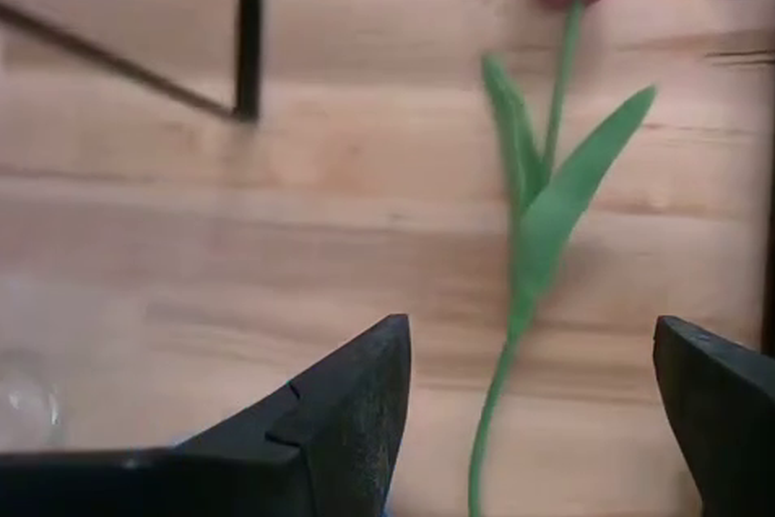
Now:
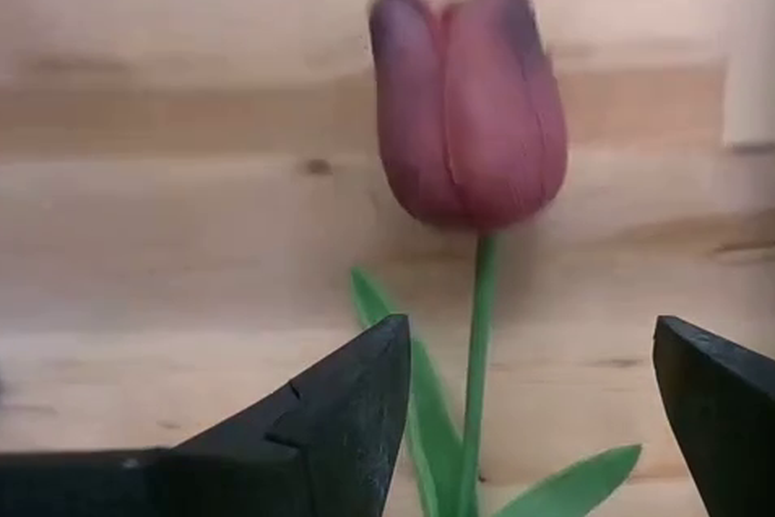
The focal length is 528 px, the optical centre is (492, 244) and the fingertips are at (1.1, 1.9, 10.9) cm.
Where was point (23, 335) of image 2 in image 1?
[284, 83]
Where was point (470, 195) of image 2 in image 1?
out of view
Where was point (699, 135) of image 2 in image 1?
out of view
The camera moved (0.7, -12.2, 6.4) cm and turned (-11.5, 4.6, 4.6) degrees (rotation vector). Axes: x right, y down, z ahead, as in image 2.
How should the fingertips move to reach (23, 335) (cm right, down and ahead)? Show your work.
Match in image 1: (284, 83)
Lens distortion: small
Corrected for the turn = (284, 83) rotated by (11.5, -4.6, -4.6) degrees = (194, -29)
Disparity in y = -29 − 335 = -364 px
Pixels from centre = -29 − 244 = -273 px
Depth = (focal length × move down − pixels from centre × move ahead) / disparity = (528 × (-12.2) − (-273) × 6.4) / (-364) = (-6441.6 − (-1747.2)) / (-364) = -4694.4 / (-364) = 12.9 cm
Right of the camera ≈ -11.6 cm
Down from the camera ≈ 2.3 cm
From the fingertips = (right, down, depth) − fingertips = (-11.6, 2.3, 12.9) − (1.1, 1.9, 10.9) = (-12.7, 0.4, 2.0) cm
Is that point where the fingertips would close? no
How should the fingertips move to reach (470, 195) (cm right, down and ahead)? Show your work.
Match in image 1: out of view, so can't triangulate
Estimated depth ≈ 9.1 cm
Right of the camera = (x − centre x) × depth / focal length = (470 − 492) × 9.1 / 528 = -0.4 cm
Down from the camera = (y − centre y) × depth / focal length = (195 − 244) × 9.1 / 528 = -0.8 cm
From the fingertips = (right, down, depth) − fingertips = (-0.4, -0.8, 9.1) − (1.1, 1.9, 10.9) = (-1.5, -2.7, -1.8) cm
Is that point where the fingertips would close? no
